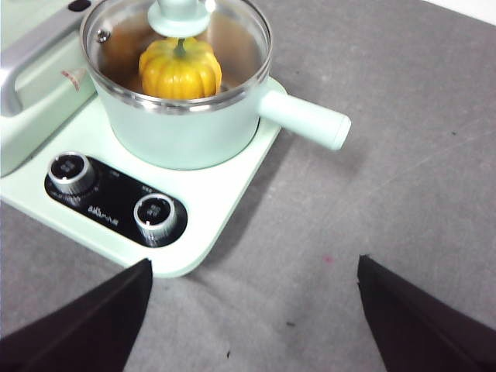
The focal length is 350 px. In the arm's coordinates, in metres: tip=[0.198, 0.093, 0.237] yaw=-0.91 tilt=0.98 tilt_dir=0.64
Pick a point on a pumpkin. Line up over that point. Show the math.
Pumpkin: at (179, 69)
Where the gripper would land: (242, 364)
Gap right in the image ≈ -0.070 m
Gap up in the image ≈ 0.231 m
Image right, in the arm's axes = (cos(yaw), sin(yaw)) = (cos(-0.91), sin(-0.91)) = (0.614, -0.790)
Image up, in the arm's axes = (-sin(yaw), cos(yaw)) = (0.790, 0.614)
Move = gap right × image right + gap up × image up = -0.070 × (0.614, -0.790) + 0.231 × (0.790, 0.614) = (0.140, 0.197) m
Target = tip + move = (0.198, 0.093) + (0.140, 0.197) = (0.338, 0.290) m
Length of the move = √(0.140² + 0.197²) = 0.242 m
Lined up before the move (within 0.02 m)? 0.242 ≥ 0.02, so no
